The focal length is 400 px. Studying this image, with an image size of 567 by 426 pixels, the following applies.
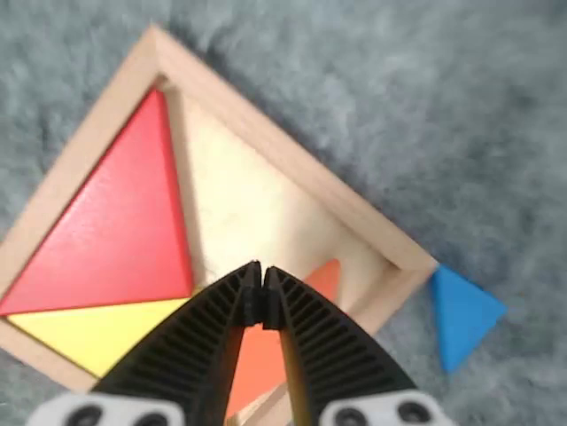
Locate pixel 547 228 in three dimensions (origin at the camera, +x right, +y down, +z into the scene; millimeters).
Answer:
(96, 6, 150)

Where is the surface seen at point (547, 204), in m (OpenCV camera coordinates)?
(0.094, -0.003, 0.148)

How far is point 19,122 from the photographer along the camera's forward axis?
0.430ft

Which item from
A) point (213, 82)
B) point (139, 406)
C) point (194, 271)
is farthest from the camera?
point (194, 271)

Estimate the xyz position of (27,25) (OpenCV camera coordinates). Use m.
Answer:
(-0.082, -0.058, 0.123)

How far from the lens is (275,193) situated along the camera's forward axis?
14.0cm

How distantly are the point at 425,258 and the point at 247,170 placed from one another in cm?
7.1

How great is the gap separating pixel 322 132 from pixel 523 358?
0.125 m

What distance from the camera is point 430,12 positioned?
12.8 centimetres

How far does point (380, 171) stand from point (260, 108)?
0.047m

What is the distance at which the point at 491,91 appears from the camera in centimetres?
13.6

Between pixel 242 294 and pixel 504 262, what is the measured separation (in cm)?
10.5

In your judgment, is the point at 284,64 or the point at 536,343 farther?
the point at 536,343

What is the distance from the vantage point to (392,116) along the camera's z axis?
13.6 cm

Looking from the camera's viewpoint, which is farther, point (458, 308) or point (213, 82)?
point (458, 308)

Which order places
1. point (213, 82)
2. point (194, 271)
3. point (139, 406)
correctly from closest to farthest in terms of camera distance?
point (139, 406) → point (213, 82) → point (194, 271)

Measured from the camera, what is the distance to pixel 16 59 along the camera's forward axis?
0.413 feet

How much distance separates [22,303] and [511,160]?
7.03 inches

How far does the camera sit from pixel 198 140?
134mm

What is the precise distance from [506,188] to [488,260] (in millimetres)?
28

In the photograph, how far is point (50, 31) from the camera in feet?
0.408

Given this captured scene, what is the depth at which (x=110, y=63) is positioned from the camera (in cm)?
12.8

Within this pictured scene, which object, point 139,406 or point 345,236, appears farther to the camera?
point 345,236
